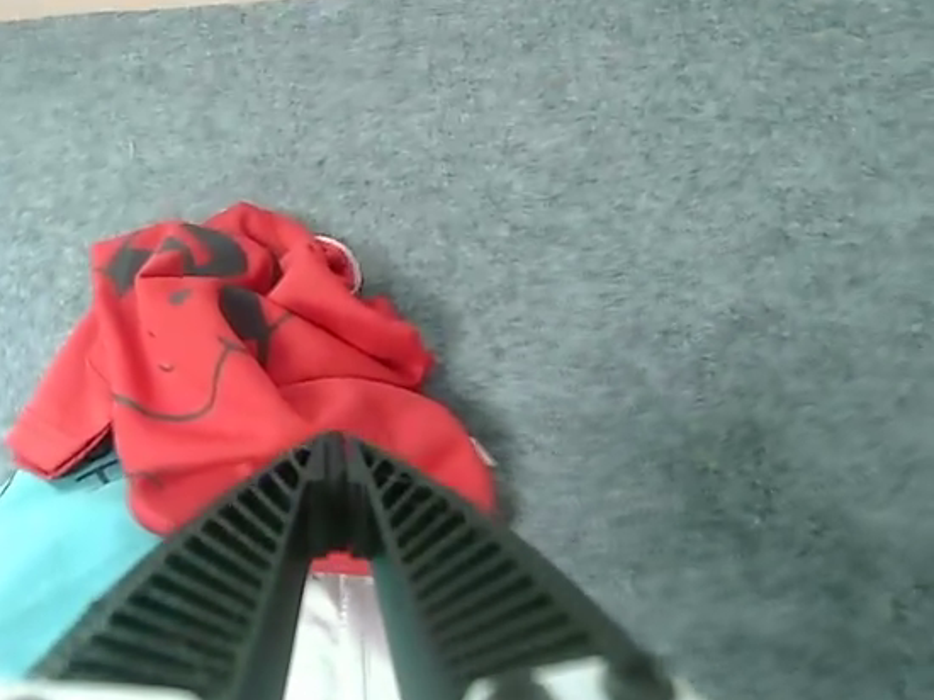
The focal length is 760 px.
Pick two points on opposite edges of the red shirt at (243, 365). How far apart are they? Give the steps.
Physical span: about 17.2 cm
Edge pixels: (42, 380), (426, 352)
Apparent span = sqrt((426 - 42)^2 + (380 - 352)^2) = 385 px
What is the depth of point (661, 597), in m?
0.28
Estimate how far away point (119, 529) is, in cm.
27.7
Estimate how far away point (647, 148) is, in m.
0.37
